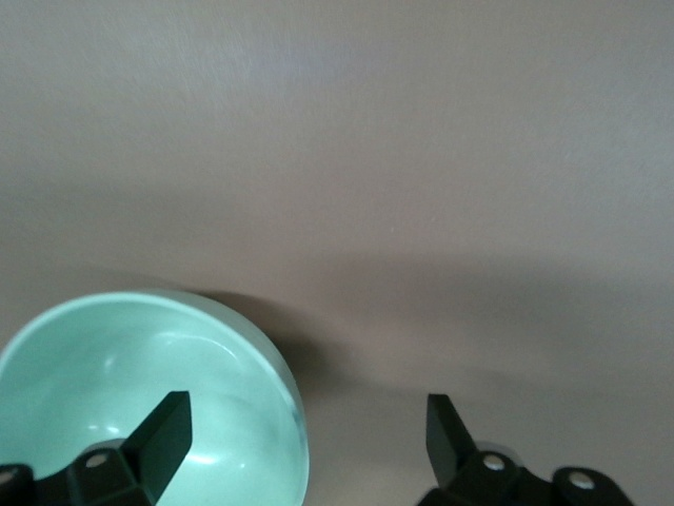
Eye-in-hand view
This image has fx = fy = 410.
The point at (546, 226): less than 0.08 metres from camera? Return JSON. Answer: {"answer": false}
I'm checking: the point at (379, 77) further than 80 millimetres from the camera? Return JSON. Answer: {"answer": true}
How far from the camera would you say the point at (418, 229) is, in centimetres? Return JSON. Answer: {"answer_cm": 19.6}
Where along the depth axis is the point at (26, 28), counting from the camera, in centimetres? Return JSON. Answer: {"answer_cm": 18.8}
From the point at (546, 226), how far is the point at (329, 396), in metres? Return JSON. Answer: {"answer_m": 0.139}
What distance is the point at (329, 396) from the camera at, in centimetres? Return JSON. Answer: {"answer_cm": 21.7}
